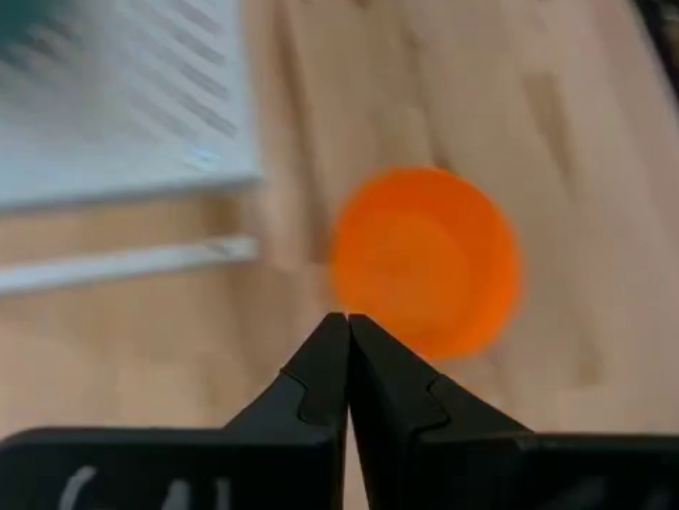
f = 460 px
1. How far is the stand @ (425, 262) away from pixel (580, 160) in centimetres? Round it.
17 centimeters
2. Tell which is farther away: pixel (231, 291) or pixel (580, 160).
pixel (580, 160)
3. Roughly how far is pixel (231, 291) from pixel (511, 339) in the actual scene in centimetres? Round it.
20 centimeters
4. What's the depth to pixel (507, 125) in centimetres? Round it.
38 centimeters
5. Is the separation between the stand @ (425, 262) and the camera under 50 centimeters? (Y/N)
Y
